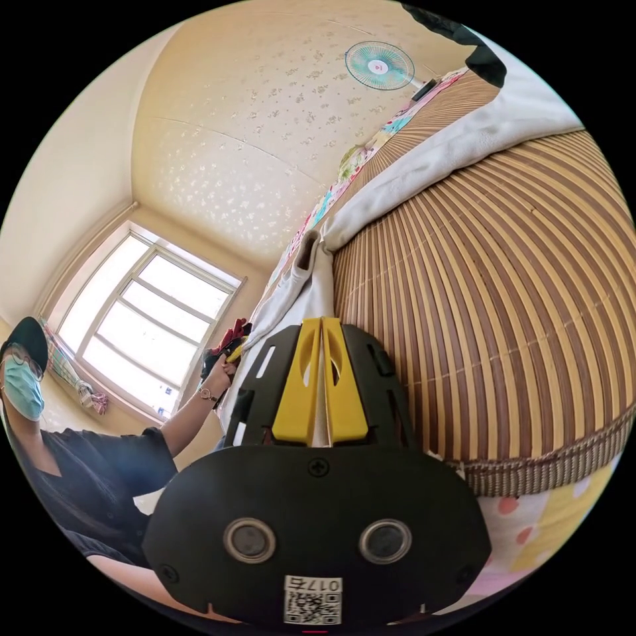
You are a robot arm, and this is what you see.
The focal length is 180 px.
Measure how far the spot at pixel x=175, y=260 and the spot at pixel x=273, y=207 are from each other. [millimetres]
Estimated: 1547 millimetres.
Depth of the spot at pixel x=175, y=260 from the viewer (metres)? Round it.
Roughly 2.01 metres.
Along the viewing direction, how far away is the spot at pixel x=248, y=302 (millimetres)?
Somewhere near 2226 millimetres.
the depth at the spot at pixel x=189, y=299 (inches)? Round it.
The depth is 80 inches.
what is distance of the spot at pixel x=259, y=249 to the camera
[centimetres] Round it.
The depth is 217 centimetres.
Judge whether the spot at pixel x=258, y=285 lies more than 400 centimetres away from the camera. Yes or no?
No.
